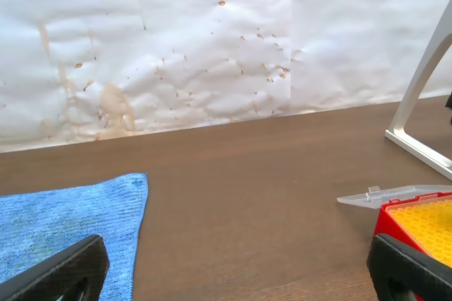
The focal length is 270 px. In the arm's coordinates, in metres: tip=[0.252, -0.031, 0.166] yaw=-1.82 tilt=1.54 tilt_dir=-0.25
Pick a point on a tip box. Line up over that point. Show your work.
Tip box: at (446, 230)
Spot straight below the gripper: below the image
Offset right in the image ≈ 0.186 m
Offset up in the image ≈ 0.128 m
Image right, in the arm's axes = (cos(yaw), sin(yaw)) = (cos(-1.82), sin(-1.82)) = (-0.247, -0.969)
Image up, in the arm's axes = (-sin(yaw), cos(yaw)) = (0.969, -0.247)
Move = offset right * image right + offset up * image up = 0.186 * (-0.247, -0.969) + 0.128 * (0.969, -0.247) = (0.078, -0.212) m
Target = tip + move = (0.252, -0.031) + (0.078, -0.212) = (0.330, -0.243) m
Distance to move = sqrt(0.078^2 + (-0.212)^2) = 0.226 m
Lined up before moving (within 0.02 m)? 0.226 >= 0.02, so no
